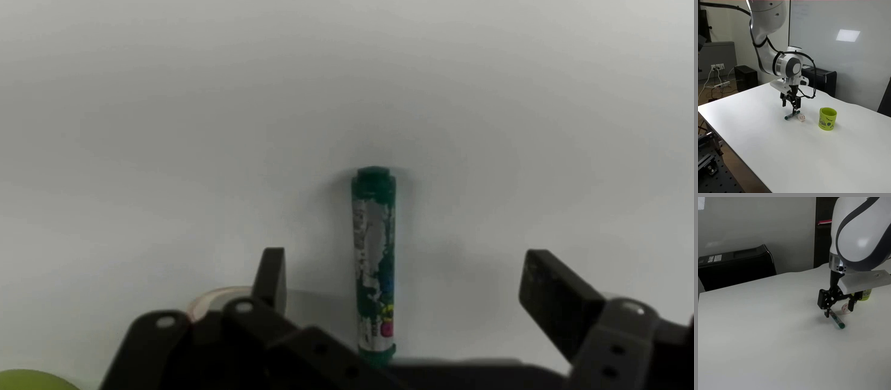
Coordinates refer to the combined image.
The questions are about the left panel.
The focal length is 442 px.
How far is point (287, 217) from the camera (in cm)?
20.8
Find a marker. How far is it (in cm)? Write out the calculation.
Position in the image: (374, 258)
Opposite edges: (353, 266), (394, 266)
Apparent size = 394 - 353 = 41 px
Real size ≈ 1.9 cm
Depth = focal length * real size / apparent size = 442 * 1.9 / 41 = 20.5 cm
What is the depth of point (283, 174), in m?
0.203
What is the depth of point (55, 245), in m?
0.211
